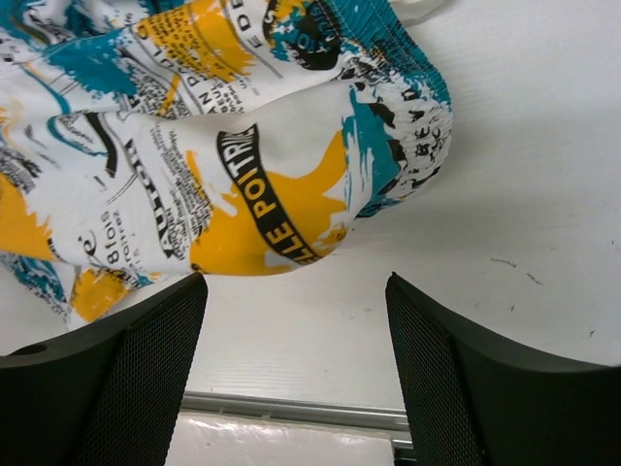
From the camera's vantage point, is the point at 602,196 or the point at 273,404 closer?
the point at 602,196

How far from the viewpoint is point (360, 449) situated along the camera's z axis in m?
0.361

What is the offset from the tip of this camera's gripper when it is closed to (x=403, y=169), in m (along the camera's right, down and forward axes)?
(0.047, -0.047, 0.016)

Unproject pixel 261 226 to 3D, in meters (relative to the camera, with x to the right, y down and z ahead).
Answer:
(-0.021, -0.005, 0.159)

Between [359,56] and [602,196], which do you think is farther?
[602,196]

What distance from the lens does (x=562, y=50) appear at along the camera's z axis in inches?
7.28

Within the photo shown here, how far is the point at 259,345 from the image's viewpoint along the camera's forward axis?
344mm

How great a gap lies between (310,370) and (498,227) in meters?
0.200

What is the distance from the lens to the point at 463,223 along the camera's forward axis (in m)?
0.239

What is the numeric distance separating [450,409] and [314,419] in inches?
12.68

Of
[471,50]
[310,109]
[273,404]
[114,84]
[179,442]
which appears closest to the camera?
[310,109]

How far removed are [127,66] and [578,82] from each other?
0.242 meters

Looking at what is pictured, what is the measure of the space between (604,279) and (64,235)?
352 mm

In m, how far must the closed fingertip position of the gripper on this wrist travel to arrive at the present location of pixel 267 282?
0.162

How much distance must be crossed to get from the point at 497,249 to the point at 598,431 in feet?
0.697

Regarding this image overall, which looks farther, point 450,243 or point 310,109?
point 450,243

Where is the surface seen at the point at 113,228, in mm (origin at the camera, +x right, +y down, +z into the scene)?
(-124, -6, 236)

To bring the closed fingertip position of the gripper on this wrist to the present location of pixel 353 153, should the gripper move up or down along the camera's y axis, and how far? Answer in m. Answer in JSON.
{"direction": "up", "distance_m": 0.050}

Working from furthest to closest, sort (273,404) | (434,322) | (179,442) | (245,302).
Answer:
(179,442) → (273,404) → (245,302) → (434,322)

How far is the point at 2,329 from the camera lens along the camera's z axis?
46.8 centimetres

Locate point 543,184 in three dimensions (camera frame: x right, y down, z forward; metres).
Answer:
(0.133, -0.031, 0.215)

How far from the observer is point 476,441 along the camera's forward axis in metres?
0.070

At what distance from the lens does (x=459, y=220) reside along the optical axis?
239 millimetres

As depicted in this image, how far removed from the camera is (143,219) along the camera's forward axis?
0.717 ft

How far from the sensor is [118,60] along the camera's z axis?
8.40 inches

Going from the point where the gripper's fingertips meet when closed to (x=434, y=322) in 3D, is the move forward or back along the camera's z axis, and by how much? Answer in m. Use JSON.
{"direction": "back", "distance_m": 0.055}

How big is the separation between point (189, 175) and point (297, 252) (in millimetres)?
68
